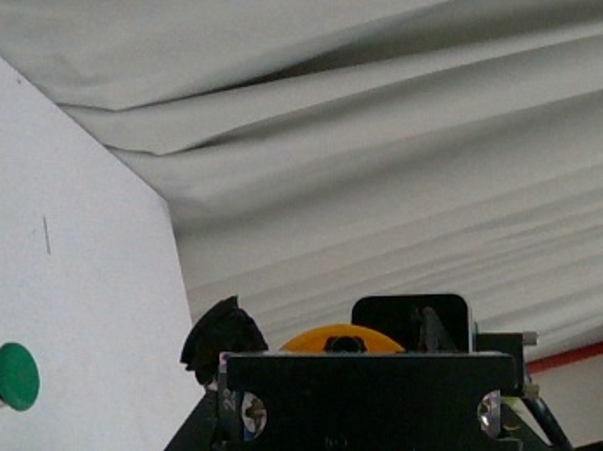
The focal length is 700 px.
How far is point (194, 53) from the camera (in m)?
0.654
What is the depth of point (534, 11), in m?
0.687
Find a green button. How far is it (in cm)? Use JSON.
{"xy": [13, 370], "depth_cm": 37.6}
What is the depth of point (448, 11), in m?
0.668
